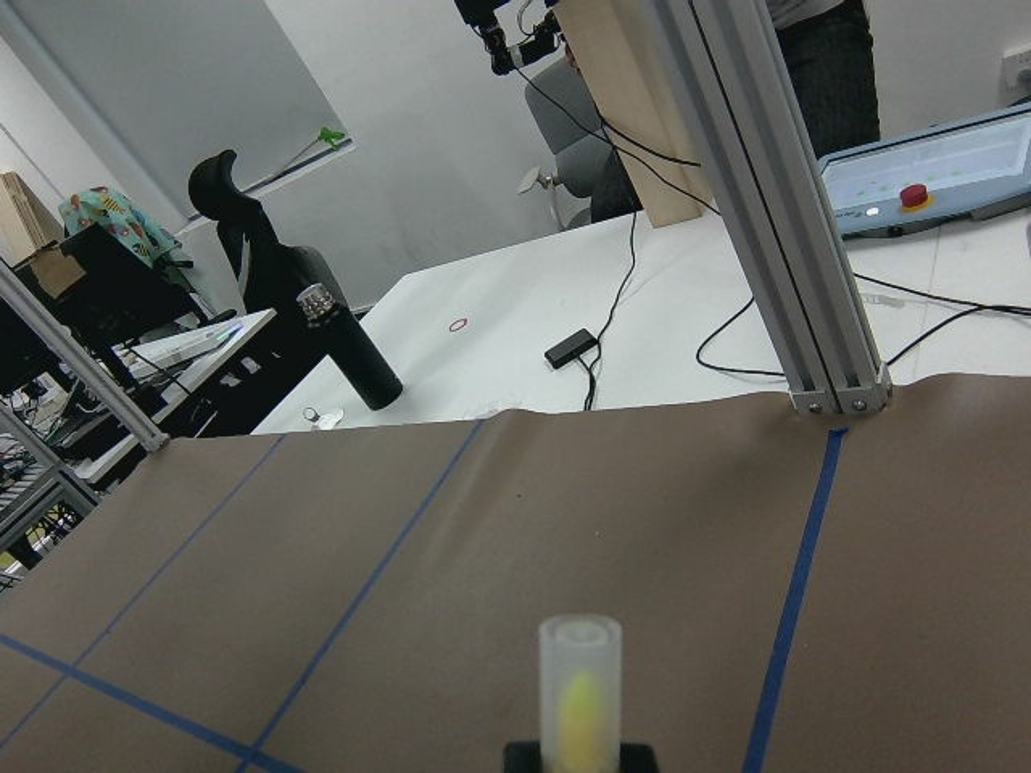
Q1. width of the black bottle located at 356,355?
Options: 0.11 meters | 0.07 meters
A1. 0.07 meters

Q2. Give the depth of the black bottle located at 356,355 relative to the camera.
Options: 1.22 meters | 2.51 meters
A2. 1.22 meters

Q3. How long is the black bottle located at 356,355 please?
Options: 0.23 meters | 0.53 meters | 0.15 meters | 0.35 meters
A3. 0.23 meters

